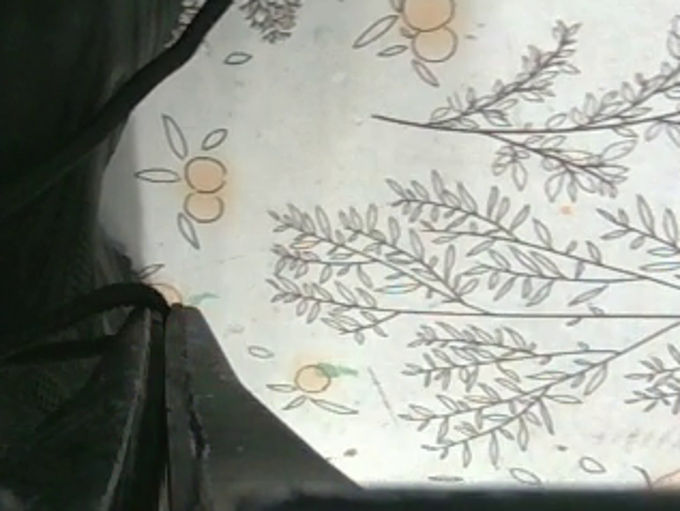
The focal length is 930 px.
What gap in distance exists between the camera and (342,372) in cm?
23.3

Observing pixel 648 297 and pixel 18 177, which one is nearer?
pixel 18 177

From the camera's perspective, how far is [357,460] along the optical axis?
0.24 m

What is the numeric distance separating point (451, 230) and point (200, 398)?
12.3 cm

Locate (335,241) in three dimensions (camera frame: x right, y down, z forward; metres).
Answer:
(-0.002, -0.003, 0.218)

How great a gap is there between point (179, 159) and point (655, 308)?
0.11 metres

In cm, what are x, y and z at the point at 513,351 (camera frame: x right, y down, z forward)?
(3.9, 2.2, 22.7)

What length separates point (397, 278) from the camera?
0.725 ft

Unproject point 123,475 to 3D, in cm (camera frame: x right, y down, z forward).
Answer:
(-1.9, 1.9, 8.0)

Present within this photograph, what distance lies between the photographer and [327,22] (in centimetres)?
19.6

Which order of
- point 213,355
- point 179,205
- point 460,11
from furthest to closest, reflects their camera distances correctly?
point 179,205 > point 460,11 > point 213,355

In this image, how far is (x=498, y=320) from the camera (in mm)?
224

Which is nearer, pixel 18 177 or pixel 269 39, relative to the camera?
pixel 18 177

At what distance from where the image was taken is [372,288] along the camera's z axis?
223 millimetres

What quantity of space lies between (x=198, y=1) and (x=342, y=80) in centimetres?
3.5

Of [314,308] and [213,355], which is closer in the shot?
[213,355]

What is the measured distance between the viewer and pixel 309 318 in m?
0.23

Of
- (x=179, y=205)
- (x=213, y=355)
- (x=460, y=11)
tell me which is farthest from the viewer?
(x=179, y=205)

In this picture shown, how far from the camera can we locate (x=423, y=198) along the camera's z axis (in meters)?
0.21

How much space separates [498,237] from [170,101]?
79 mm

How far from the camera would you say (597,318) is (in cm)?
22.2

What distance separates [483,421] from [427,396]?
0.049 feet

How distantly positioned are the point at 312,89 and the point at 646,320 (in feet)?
0.30
